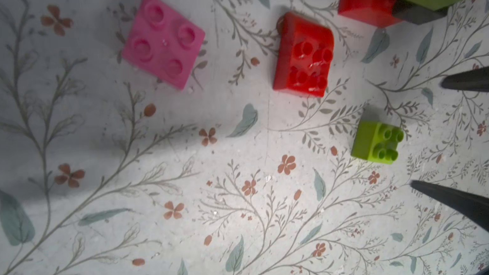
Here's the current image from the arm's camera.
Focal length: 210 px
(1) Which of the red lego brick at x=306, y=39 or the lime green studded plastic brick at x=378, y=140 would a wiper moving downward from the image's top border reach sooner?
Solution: The red lego brick
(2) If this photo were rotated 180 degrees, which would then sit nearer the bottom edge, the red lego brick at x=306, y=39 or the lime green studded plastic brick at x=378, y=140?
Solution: The red lego brick
